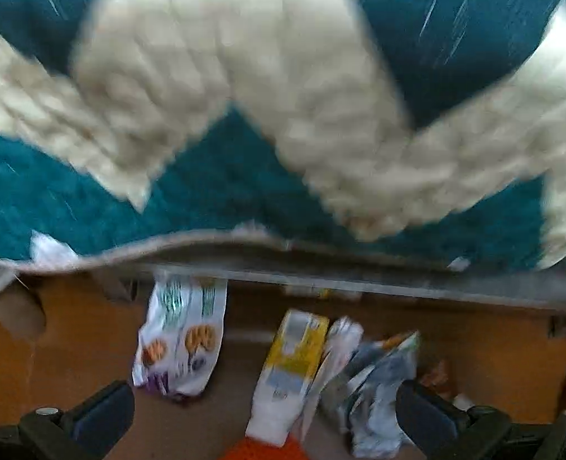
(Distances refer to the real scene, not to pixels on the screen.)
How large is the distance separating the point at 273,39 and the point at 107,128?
8.9 centimetres

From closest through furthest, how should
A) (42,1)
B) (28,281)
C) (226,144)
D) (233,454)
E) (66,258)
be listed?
(42,1), (226,144), (66,258), (233,454), (28,281)

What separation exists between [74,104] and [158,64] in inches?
1.87

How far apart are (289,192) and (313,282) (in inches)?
7.24

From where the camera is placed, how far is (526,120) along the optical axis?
144 millimetres

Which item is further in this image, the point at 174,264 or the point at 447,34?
the point at 174,264

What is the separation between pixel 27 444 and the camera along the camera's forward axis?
0.071 metres

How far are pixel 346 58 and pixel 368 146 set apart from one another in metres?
0.044

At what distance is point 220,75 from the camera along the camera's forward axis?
14.2 centimetres

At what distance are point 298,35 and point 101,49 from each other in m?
0.069

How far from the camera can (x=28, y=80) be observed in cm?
14.0

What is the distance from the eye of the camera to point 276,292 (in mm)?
465

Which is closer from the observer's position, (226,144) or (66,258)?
(226,144)

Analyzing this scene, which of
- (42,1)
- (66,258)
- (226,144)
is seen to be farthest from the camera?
(66,258)

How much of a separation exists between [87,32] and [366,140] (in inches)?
4.45

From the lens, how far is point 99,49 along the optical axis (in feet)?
0.426

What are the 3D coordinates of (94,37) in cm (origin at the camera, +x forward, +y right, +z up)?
(12.6, -6.4, 7.0)

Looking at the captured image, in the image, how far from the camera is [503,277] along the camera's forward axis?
38.0cm

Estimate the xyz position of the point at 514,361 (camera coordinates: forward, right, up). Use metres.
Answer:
(0.455, 0.298, -0.158)

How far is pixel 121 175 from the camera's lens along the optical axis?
8.25 inches

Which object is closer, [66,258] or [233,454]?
[66,258]

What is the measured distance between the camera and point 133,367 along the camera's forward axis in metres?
0.387

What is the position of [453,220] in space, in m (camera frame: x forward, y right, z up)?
(0.211, 0.091, 0.007)
